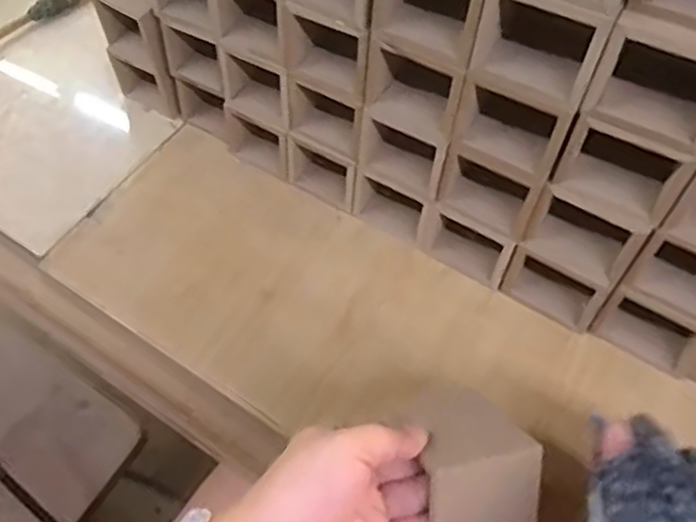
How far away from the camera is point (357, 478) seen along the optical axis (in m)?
0.331

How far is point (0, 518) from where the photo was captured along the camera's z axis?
673 mm

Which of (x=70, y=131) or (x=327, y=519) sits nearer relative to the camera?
(x=327, y=519)

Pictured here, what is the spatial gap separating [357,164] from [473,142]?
0.095m

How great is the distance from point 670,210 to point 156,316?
13.20 inches

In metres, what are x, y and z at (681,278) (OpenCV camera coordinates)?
(0.198, 0.006, 0.451)

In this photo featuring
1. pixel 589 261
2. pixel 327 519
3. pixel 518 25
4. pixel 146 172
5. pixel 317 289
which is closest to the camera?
pixel 327 519

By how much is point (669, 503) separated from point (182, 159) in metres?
0.414

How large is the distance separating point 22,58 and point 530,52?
1.593 ft

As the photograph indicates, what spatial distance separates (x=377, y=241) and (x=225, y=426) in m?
0.175

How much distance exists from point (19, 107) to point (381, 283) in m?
0.368

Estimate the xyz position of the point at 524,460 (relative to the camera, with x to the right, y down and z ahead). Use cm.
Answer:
(8.4, 9.6, 37.3)

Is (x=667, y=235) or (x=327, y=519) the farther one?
(x=667, y=235)

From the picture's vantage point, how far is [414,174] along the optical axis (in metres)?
0.490

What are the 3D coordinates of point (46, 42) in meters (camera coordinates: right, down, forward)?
(-0.307, -0.221, 0.645)

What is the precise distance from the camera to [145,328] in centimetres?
49.3

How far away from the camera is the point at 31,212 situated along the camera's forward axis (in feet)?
1.731

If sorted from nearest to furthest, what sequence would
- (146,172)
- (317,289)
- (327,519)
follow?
(327,519)
(317,289)
(146,172)

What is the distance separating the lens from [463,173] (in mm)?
474

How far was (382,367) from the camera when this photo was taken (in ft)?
1.583

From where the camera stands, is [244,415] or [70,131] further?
[70,131]

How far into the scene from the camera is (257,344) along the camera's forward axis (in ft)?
1.601

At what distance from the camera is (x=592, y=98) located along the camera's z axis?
14.37 inches
